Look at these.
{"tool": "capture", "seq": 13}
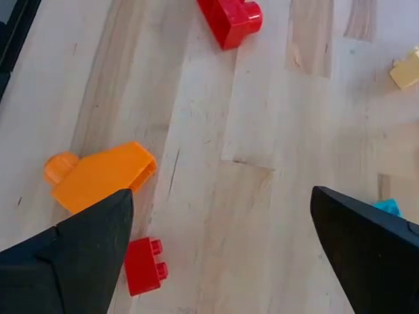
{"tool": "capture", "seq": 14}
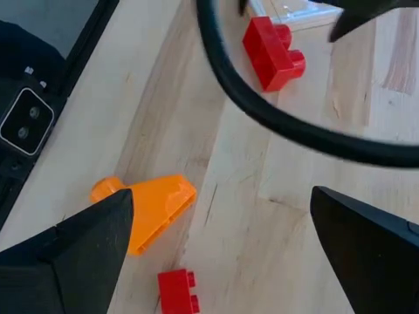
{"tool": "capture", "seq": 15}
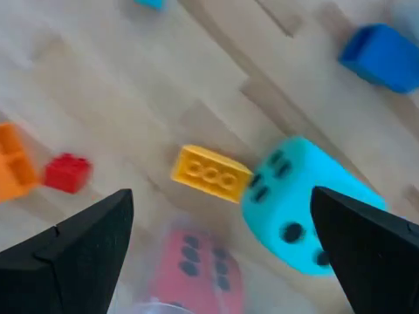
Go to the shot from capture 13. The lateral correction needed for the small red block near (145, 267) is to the left.
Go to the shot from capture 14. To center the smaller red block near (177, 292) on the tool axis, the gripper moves 26 mm to the left and 90 mm down.
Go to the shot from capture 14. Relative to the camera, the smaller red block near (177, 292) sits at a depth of 182 mm.
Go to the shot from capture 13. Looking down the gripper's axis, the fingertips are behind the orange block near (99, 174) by 78 mm.
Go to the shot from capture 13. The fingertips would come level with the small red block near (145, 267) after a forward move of 46 mm.
